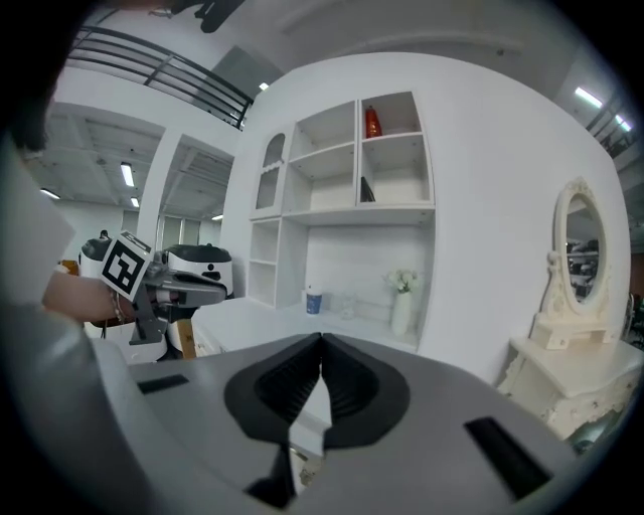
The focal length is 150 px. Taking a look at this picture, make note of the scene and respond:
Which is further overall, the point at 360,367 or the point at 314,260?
the point at 314,260

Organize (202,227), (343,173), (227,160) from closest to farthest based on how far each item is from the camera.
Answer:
(343,173) < (227,160) < (202,227)

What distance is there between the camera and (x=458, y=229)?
55.2 cm

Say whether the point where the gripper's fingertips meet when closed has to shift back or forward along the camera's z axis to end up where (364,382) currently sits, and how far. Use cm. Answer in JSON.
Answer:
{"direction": "back", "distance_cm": 4.5}

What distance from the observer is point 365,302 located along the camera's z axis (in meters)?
0.780

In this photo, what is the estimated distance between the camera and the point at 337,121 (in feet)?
2.375

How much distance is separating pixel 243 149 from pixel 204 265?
1592 mm

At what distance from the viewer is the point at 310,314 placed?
760mm

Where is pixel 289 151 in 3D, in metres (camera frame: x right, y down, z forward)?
(-0.203, -0.619, 0.749)

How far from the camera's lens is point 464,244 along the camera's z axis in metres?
0.539

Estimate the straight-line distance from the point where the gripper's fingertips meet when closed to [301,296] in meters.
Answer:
0.891

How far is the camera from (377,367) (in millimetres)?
61

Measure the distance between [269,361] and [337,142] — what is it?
117.4 centimetres

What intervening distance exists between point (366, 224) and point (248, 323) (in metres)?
0.751

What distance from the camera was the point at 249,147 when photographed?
4.867ft

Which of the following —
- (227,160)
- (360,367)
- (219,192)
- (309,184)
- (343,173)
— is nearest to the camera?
(360,367)

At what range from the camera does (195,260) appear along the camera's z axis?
91.4 centimetres

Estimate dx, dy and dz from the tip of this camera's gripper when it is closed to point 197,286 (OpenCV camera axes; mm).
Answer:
(-188, -11, 84)

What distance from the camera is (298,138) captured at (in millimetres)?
793

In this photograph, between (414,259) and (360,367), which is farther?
(414,259)

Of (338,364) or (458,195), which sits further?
(458,195)

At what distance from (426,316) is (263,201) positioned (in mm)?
981

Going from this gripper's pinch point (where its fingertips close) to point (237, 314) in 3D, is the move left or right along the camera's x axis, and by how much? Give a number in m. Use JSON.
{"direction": "left", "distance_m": 0.414}

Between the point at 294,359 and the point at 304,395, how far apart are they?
3.8 centimetres

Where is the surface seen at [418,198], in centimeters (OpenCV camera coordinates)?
(46.4, -30.0, 65.3)

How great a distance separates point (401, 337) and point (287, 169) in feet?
3.252

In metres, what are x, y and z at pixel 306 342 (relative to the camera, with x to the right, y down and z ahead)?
(-0.012, 0.056, 0.094)
